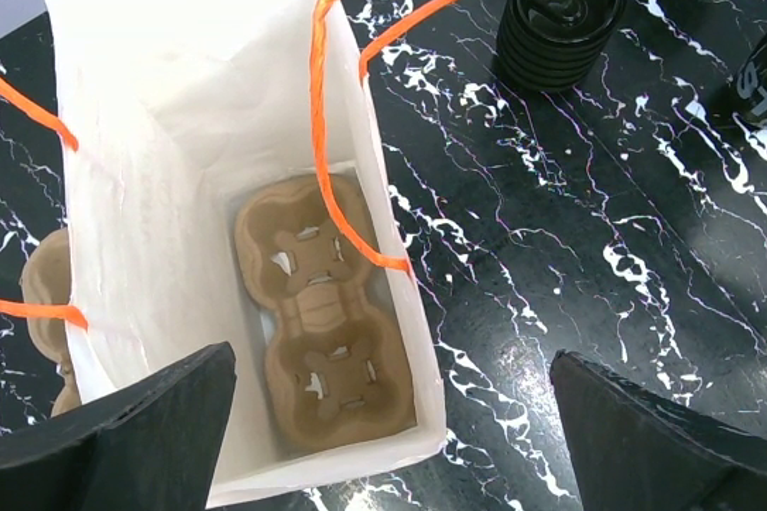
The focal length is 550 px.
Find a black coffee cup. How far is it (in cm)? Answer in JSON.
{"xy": [565, 4], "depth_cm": 43.9}
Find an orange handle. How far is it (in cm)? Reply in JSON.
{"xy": [69, 314], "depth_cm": 19.2}
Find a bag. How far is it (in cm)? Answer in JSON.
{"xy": [189, 109], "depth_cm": 31.7}
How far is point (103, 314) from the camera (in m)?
0.22
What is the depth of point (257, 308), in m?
0.45
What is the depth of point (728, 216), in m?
0.47
